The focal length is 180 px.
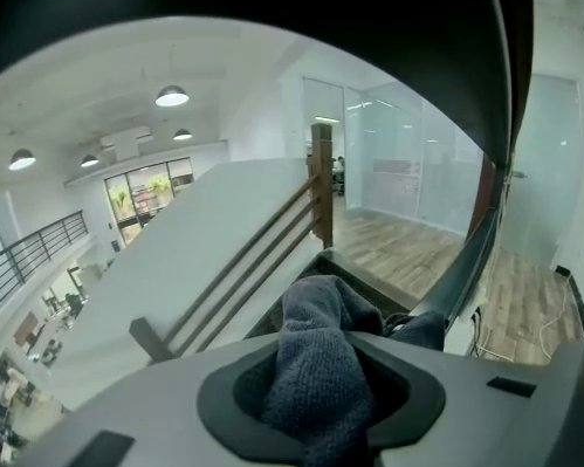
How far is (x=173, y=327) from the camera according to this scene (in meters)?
1.430

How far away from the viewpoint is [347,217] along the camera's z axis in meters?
3.033

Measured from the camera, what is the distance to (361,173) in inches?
135.13

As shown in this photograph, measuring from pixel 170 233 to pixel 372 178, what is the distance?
11.118 ft

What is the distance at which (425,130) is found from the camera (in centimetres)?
209.2

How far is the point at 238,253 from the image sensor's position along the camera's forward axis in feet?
5.116

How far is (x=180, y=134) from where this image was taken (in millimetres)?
4624

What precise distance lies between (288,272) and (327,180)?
1.014 metres

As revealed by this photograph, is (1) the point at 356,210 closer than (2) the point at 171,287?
No

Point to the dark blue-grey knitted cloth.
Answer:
(317, 359)

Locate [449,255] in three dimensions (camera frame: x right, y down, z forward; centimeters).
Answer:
(175.1, 22.3, 149.9)

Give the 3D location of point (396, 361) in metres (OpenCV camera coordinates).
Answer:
(0.046, 0.058, 0.059)

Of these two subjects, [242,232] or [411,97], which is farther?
[411,97]

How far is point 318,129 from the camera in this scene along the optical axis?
149.4 cm

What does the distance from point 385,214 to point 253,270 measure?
8.689 ft

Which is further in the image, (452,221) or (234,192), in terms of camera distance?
(452,221)

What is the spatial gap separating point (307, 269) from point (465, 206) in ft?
8.107

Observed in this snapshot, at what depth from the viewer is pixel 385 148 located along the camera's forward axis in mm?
2810
